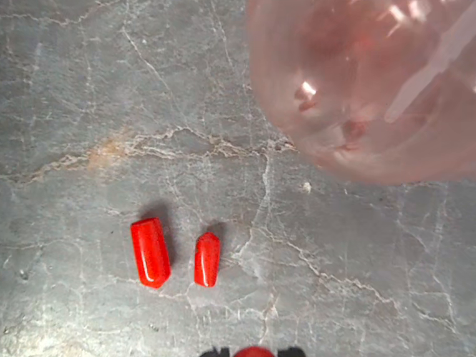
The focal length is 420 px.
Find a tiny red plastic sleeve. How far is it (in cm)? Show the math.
Location: (151, 253)
Edges: (143, 220), (158, 287)
Span in the image = sqrt((158 - 143)**2 + (287 - 220)**2) = 69 px
Physical span ~ 2.4 cm
Depth = focal length * physical span / span in the image = 420 * 2.4 / 69 = 14.6 cm
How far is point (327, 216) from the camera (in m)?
0.163
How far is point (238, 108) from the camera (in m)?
0.162
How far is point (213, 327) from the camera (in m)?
0.163
